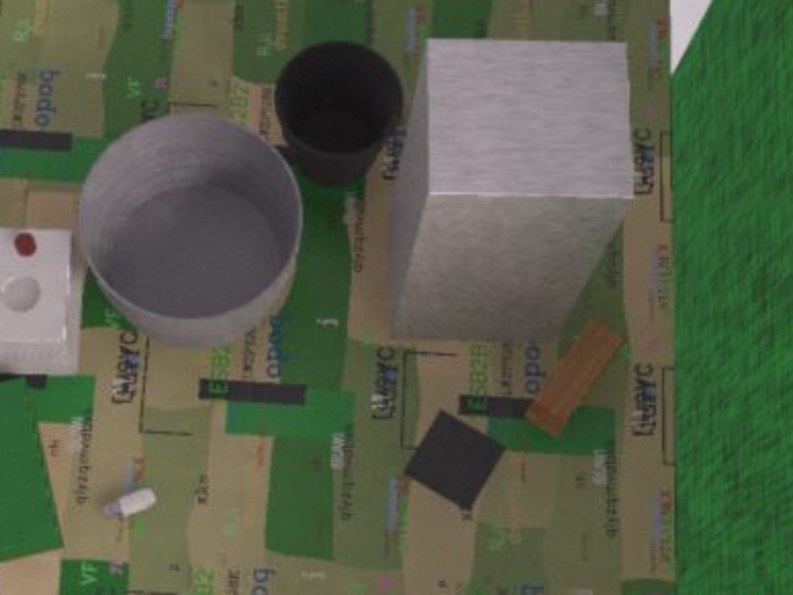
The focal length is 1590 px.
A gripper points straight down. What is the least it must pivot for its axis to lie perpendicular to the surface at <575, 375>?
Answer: 0 deg
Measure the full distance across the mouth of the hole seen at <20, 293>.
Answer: 26 mm
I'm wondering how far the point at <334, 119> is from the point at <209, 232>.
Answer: 127 mm
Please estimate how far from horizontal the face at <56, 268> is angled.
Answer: 0 deg
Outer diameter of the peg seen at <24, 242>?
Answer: 14 mm
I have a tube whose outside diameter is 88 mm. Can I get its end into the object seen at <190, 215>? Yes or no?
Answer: yes
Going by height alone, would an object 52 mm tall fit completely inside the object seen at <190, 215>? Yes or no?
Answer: yes
